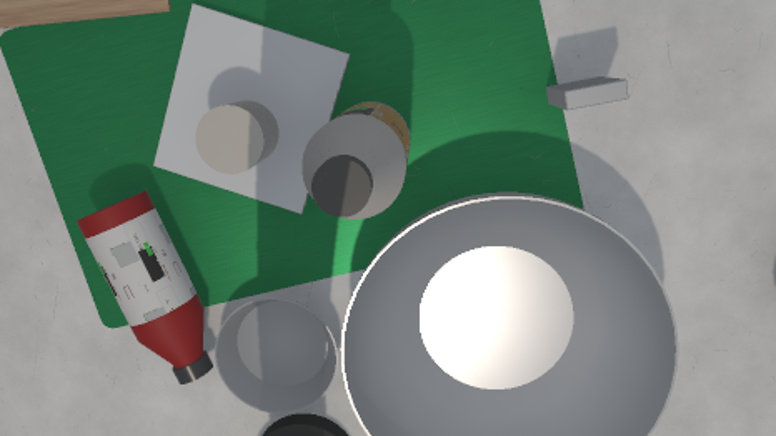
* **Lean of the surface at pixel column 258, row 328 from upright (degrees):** 90°
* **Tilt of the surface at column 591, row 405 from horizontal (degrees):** 44°
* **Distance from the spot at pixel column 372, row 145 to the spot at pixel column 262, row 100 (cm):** 17.6 cm
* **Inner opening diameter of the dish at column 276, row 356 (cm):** 9.7 cm
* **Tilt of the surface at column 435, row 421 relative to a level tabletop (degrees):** 42°
